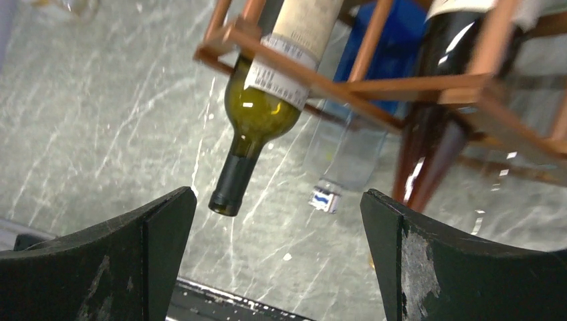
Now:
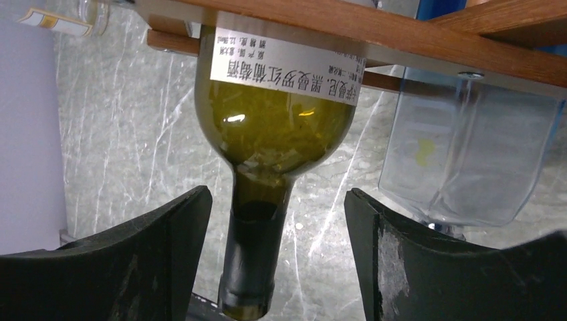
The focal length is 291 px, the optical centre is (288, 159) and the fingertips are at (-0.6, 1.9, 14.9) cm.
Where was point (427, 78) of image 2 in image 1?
[333, 111]
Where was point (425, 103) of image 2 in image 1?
[330, 125]
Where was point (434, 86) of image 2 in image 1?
[336, 117]
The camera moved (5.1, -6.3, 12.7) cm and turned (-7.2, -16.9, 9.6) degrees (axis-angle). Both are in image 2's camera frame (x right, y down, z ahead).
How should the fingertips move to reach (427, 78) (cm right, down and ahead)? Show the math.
Same point in image 1: (333, 111)
Lens distortion: small, but the parallax is too slight for a reliable depth
Depth ~ 16.1 cm
Right of the camera = (x - centre x) * depth / focal length = (427 - 288) * 16.1 / 291 = 7.7 cm
Down from the camera = (y - centre y) * depth / focal length = (78 - 159) * 16.1 / 291 = -4.5 cm
From the fingertips = (right, down, depth) - fingertips = (7.7, -4.5, 16.1) - (-0.6, 1.9, 14.9) = (8.3, -6.4, 1.2) cm
Between the fingers? no
